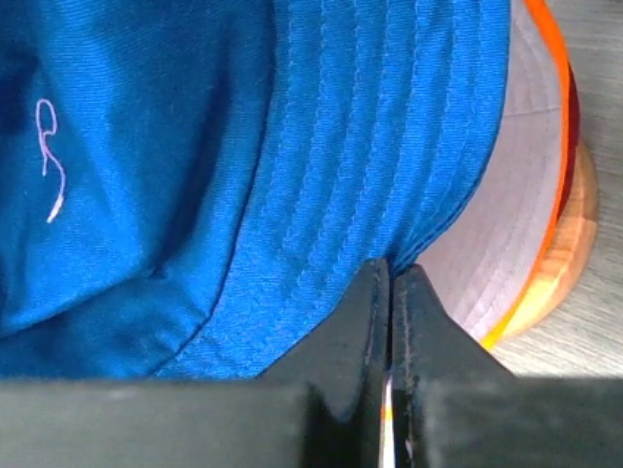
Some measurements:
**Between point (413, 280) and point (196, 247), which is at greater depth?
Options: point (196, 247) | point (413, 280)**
point (196, 247)

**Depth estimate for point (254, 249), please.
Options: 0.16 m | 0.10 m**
0.16 m

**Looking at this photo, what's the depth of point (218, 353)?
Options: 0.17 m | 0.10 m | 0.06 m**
0.17 m

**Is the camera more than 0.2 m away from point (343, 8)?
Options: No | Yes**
No

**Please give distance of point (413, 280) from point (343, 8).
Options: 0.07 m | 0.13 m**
0.07 m

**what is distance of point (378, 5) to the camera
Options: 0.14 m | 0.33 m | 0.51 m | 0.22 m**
0.14 m

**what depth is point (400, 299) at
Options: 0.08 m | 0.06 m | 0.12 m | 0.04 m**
0.12 m

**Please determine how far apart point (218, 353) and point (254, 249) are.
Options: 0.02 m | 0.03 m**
0.03 m

